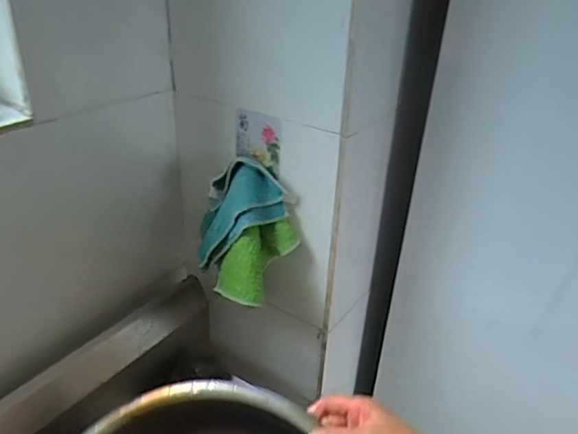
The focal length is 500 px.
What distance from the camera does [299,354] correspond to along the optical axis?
75.1 centimetres

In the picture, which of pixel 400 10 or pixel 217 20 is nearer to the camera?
pixel 400 10

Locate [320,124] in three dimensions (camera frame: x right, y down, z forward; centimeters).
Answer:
(4.2, -12.4, 66.6)

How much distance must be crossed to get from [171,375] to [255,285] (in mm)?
234

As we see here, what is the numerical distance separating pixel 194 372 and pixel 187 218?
0.230 meters

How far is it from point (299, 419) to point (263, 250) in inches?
8.49

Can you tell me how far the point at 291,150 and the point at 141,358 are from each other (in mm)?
384

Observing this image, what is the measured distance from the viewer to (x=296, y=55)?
1.860 ft

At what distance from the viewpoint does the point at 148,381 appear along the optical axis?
0.726 meters

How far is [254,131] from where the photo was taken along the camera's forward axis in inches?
23.74

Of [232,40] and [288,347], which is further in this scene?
[288,347]

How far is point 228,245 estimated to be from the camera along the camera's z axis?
0.630 meters

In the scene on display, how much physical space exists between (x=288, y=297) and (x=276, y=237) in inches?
4.36

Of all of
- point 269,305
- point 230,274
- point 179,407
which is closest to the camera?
point 179,407

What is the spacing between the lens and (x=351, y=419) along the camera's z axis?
0.498 metres

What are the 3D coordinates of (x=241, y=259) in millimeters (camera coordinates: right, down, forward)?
(-60, 54, 623)

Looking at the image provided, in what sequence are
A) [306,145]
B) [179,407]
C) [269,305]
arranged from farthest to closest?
[269,305] → [306,145] → [179,407]

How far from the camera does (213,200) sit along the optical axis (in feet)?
2.089

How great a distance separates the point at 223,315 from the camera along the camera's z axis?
2.538 feet

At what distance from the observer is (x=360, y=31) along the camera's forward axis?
490mm

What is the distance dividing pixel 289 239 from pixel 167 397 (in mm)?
237

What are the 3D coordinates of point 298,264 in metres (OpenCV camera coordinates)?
(0.013, 0.065, 0.672)
